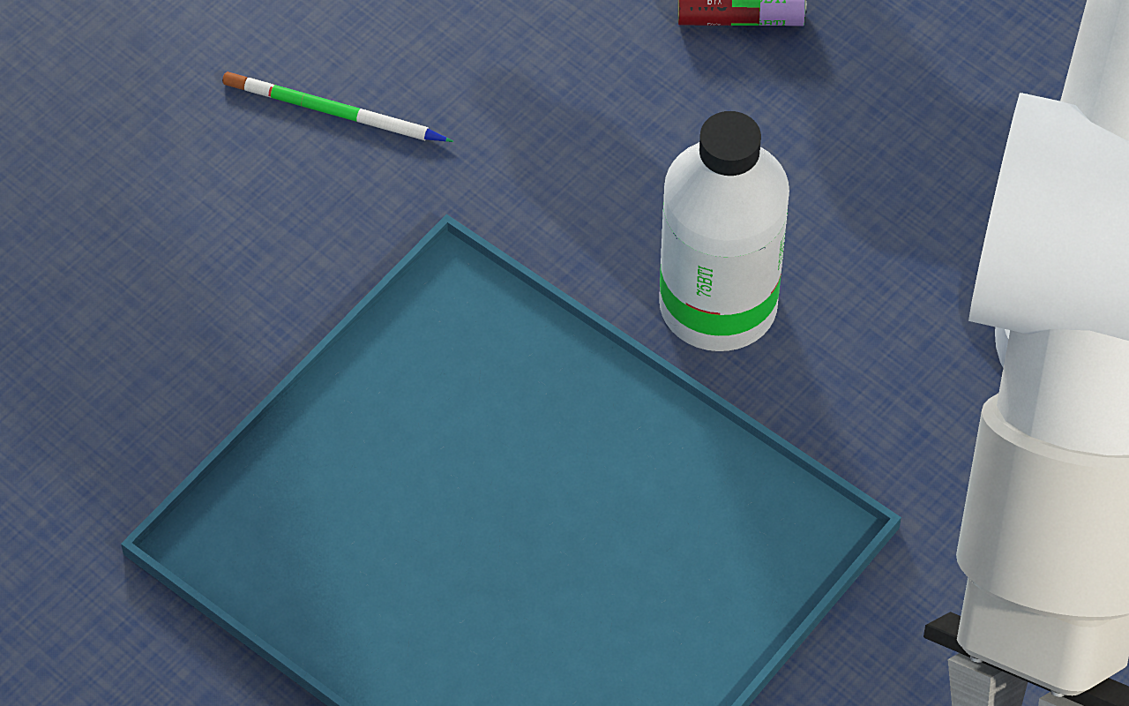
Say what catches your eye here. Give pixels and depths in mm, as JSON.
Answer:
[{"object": "battery", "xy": [742, 12], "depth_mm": 1840}, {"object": "bottle", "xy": [723, 236], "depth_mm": 1653}]

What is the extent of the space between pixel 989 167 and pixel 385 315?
0.339m

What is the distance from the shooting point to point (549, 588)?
1664 mm

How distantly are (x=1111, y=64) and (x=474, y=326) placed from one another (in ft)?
2.167

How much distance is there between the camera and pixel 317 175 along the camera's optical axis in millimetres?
1801

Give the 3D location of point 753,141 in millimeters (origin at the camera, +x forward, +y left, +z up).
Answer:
(1630, -93, 103)

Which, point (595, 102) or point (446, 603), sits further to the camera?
point (595, 102)

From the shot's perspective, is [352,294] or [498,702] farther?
[352,294]

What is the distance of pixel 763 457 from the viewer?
1.704 m

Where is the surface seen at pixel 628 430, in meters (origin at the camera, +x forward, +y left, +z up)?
(1.712, -0.033, -0.040)

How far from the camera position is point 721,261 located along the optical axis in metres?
1.670

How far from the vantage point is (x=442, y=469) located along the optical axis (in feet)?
5.578

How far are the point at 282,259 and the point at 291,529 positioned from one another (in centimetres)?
16.6

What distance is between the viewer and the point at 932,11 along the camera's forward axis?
186.1 centimetres

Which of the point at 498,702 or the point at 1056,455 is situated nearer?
the point at 1056,455

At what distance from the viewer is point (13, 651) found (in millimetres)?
1648

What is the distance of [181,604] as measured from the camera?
1662 mm

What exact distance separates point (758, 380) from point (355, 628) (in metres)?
0.251
